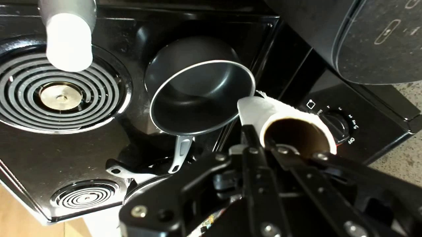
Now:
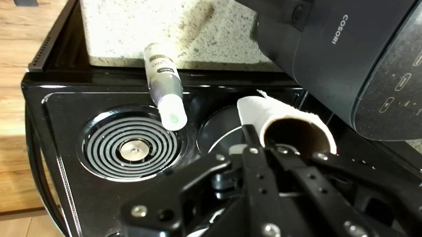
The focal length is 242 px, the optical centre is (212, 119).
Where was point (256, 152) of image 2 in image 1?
on the gripper
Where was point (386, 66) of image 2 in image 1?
out of view
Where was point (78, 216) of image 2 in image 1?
[14, 173]
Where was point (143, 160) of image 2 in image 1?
[77, 108]
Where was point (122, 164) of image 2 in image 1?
[48, 114]
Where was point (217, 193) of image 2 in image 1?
moved
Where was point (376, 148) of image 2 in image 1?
[357, 93]
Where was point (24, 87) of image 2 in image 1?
out of view
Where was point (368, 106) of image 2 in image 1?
[361, 34]
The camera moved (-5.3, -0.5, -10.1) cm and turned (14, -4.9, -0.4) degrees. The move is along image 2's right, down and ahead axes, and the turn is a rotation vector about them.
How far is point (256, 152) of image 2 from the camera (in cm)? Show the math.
In image 1: it moves with the camera, so can't triangulate
Estimated depth ≈ 12.8 cm
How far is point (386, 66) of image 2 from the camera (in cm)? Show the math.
In image 1: out of view, so can't triangulate
Estimated depth ≈ 26.4 cm
